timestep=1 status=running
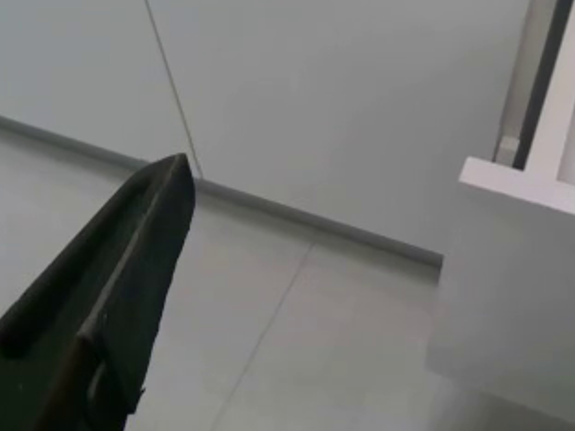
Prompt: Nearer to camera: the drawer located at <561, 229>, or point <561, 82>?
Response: the drawer located at <561, 229>

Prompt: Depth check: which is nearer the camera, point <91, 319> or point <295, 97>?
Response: point <91, 319>

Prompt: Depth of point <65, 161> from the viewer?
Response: ~40.3 in

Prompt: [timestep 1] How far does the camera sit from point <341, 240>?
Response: ~34.1 in

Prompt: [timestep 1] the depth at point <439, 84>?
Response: ~21.4 in

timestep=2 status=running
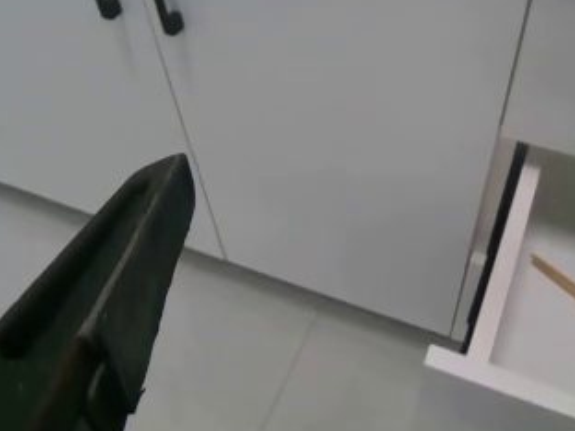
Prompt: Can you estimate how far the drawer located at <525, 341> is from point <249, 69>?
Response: ~16.0 in

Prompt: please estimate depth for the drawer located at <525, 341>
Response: ~23.8 in

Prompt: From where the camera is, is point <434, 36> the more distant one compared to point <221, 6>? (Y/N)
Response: N

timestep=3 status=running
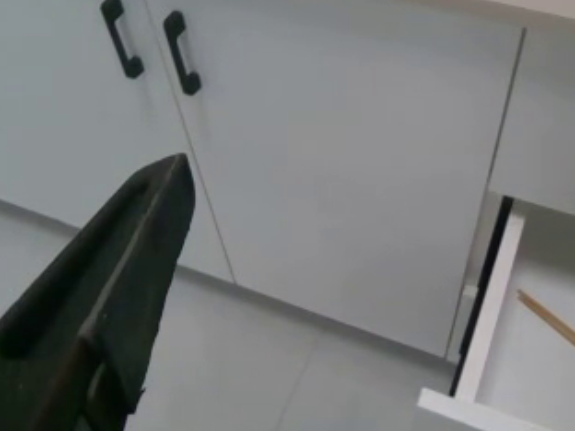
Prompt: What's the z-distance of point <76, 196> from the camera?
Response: ~41.7 in

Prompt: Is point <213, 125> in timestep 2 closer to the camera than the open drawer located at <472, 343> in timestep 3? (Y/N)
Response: N

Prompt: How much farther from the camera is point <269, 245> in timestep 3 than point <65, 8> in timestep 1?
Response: 8.4 in

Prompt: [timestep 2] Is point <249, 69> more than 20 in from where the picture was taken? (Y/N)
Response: Y

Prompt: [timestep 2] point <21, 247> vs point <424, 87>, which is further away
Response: point <21, 247>

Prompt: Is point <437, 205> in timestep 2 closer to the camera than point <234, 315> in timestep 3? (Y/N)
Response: Y

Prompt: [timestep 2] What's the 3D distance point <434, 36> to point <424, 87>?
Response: ~2.3 in

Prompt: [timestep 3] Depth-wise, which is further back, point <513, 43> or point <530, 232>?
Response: point <530, 232>

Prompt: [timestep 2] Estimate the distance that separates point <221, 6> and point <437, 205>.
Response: ~12.3 in

